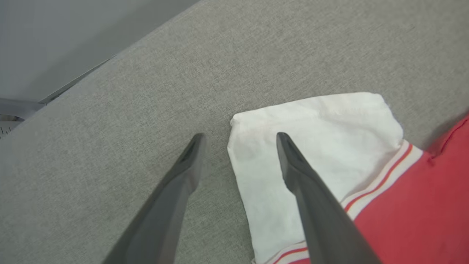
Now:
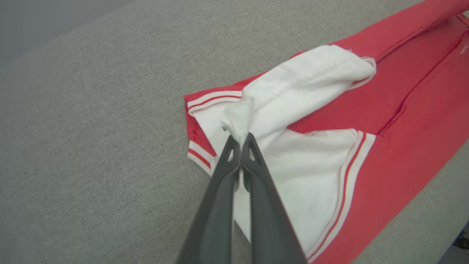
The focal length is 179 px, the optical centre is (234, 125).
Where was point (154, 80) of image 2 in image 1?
[224, 245]
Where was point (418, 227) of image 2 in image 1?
out of view
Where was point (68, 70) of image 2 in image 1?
[95, 214]
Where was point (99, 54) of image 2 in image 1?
[133, 189]
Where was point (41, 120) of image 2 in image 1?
out of view
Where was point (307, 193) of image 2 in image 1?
out of view
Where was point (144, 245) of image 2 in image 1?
out of view
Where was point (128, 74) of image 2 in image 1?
[186, 233]
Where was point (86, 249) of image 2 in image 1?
out of view
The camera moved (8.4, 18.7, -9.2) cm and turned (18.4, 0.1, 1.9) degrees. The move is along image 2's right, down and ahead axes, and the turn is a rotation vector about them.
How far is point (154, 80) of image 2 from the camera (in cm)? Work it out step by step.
Same point in image 1: (224, 245)
Lens distortion: small
With the camera's turn undone = (224, 245) rotated by (-18.4, -0.1, -1.9) degrees = (227, 357)
Disparity in y = 357 - 80 = 277 px
Pixels from centre = 357 - 125 = 232 px
Depth = (focal length * move down - pixels from centre * move ahead) / disparity = (179 * 18.7 - 232 * (-9.2)) / 277 = (3347.3 - (-2134.4)) / 277 = 5481.7 / 277 = 19.8 cm
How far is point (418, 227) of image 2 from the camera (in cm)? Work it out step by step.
Same point in image 1: out of view, so can't triangulate
Depth by eye ~ 16.2 cm
